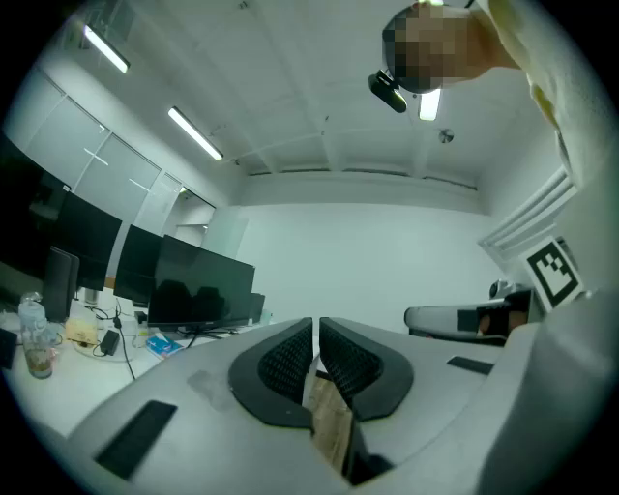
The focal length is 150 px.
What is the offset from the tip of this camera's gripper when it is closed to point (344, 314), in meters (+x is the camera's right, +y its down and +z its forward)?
(0.401, 0.785, 1.550)

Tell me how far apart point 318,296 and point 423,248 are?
4.999ft

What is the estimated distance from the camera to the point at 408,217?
1.865 meters

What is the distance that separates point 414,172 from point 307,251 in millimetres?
2343

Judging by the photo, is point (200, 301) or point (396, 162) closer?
point (200, 301)

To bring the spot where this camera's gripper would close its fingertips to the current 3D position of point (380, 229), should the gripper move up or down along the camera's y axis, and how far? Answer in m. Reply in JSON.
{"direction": "up", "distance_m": 0.286}

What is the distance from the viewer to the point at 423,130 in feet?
4.498

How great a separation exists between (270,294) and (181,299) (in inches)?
64.72

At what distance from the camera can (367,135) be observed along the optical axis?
1953 mm

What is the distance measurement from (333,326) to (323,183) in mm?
2856

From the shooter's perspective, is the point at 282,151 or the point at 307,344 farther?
the point at 282,151

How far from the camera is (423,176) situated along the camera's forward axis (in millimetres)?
2111

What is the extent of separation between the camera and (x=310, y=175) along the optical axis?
2.814 m

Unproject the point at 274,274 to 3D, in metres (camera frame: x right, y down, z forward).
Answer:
(-0.559, 0.423, 2.144)

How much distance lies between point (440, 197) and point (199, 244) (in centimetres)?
466.5

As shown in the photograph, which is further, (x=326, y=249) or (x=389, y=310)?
(x=326, y=249)

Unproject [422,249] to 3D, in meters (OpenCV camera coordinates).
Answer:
(1.463, 0.049, 1.656)

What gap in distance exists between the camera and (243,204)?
123.62 inches

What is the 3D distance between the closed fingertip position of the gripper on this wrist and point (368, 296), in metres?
1.788

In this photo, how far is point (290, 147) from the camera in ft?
8.500

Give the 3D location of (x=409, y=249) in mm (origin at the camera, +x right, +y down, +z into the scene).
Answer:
(1292, 49, 1707)

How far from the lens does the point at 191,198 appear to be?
2507mm

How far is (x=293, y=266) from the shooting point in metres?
2.095

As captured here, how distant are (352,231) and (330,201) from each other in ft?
2.394

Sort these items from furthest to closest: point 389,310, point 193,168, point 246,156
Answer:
point 246,156 → point 193,168 → point 389,310

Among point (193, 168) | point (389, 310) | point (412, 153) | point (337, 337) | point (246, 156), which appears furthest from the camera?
point (246, 156)

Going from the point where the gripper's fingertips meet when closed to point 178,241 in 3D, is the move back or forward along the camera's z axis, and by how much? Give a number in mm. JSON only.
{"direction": "forward", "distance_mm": 364}
